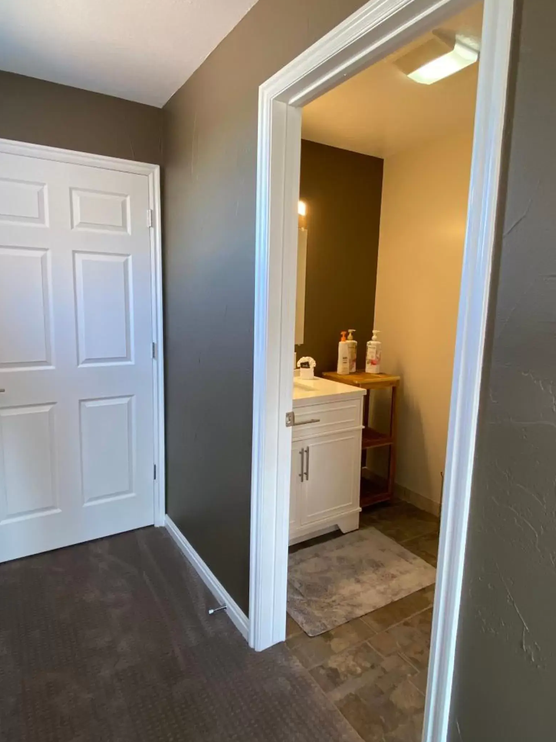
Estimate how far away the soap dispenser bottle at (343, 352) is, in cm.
290.4
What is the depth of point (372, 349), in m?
2.908
